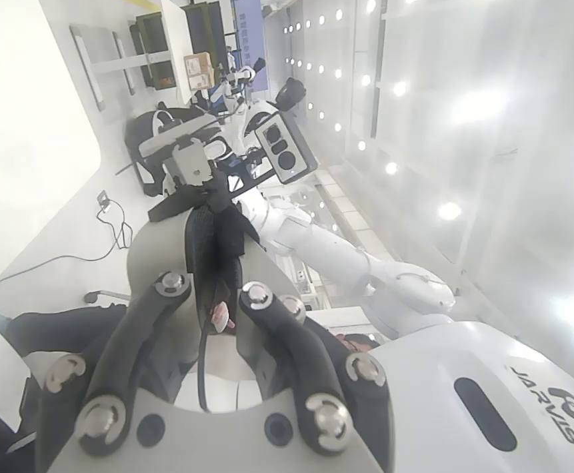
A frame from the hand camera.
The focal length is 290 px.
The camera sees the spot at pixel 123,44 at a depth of 216.4 centimetres.
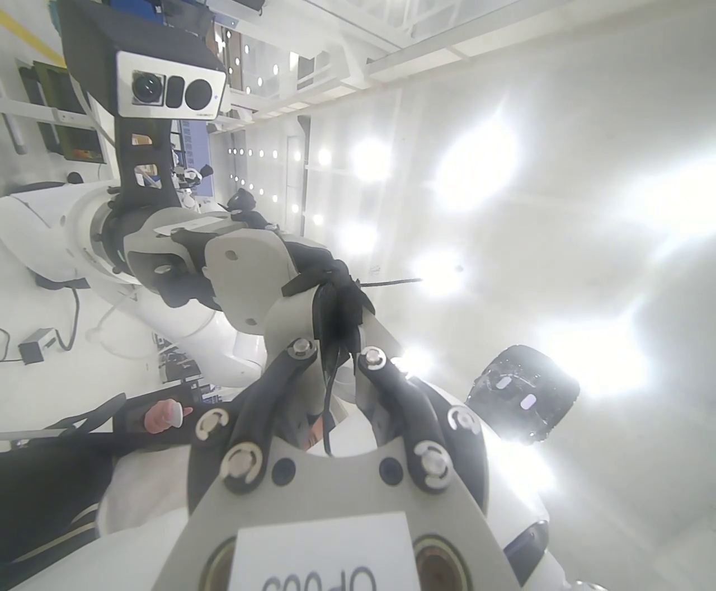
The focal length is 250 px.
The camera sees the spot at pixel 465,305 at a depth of 353.4 centimetres.
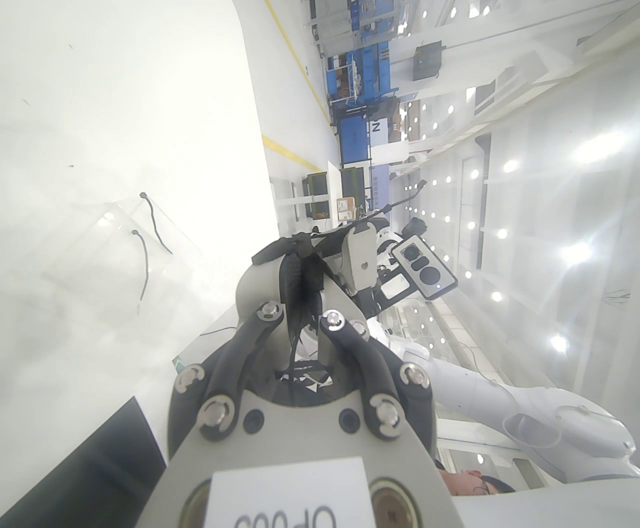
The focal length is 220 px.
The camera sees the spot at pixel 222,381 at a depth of 6.8 centimetres.
